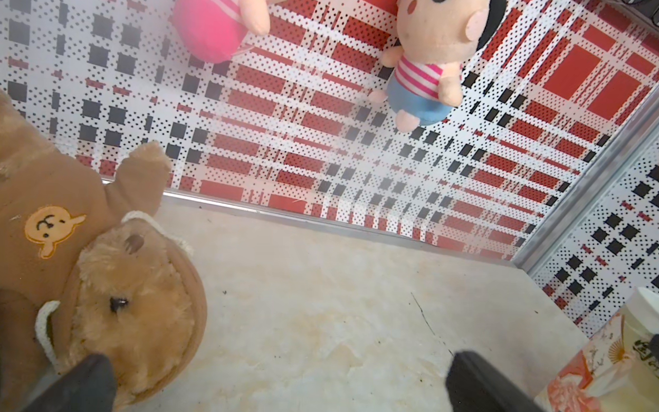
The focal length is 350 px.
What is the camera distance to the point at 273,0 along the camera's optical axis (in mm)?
327

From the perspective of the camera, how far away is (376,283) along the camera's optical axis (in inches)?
21.30

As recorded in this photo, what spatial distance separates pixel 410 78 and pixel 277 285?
28.6 cm

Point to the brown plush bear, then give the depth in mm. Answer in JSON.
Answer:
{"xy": [74, 250], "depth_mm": 240}

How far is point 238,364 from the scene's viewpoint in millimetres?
335

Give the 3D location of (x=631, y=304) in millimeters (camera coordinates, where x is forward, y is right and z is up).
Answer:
(413, 295, -88)

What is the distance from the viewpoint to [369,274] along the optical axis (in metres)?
0.548

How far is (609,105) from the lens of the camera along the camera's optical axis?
2.318ft

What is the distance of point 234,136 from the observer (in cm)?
50.9

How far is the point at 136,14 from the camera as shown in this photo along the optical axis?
0.367 metres

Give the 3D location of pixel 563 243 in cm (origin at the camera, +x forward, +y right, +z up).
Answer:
(84.6, 48.5, -6.9)

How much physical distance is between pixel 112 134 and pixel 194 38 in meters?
0.228

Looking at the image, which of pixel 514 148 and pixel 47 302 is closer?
pixel 47 302

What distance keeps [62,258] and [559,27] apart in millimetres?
694

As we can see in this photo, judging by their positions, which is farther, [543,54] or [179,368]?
[543,54]

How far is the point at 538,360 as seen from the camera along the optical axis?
581 millimetres

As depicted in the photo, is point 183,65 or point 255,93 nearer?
point 183,65

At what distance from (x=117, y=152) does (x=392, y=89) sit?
0.386 m
